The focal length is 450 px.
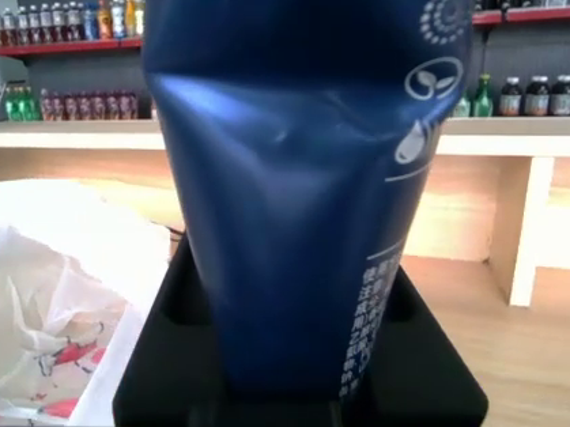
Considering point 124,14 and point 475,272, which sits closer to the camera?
point 475,272

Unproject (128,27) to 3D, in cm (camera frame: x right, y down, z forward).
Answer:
(-69.8, -83.1, 192.8)

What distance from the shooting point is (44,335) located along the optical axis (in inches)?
16.23

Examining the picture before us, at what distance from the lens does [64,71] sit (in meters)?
2.12

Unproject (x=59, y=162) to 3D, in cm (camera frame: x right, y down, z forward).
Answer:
(-37.9, -8.6, 72.0)

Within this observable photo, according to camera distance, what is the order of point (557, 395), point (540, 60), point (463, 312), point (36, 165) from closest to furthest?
point (557, 395) → point (463, 312) → point (36, 165) → point (540, 60)

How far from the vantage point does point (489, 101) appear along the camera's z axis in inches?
70.70

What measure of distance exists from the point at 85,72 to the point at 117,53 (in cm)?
21.1

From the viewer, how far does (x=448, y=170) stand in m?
0.57

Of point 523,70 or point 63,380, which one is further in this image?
point 523,70

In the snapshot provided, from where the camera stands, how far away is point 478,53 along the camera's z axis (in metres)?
1.89

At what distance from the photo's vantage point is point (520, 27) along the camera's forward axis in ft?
5.87

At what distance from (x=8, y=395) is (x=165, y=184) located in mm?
384

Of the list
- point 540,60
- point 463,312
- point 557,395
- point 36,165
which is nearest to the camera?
point 557,395

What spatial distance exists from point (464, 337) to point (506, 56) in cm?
173.8

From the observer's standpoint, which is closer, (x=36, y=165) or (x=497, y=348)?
(x=497, y=348)

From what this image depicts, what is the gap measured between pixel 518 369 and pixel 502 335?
0.05 m

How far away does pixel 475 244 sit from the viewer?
23.21 inches

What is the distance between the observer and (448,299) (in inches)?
19.78

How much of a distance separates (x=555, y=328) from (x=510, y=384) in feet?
0.34

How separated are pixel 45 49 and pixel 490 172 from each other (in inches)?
81.68

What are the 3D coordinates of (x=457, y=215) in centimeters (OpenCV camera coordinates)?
(21.5, 0.2, 58.4)

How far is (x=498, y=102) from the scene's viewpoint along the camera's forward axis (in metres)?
1.87
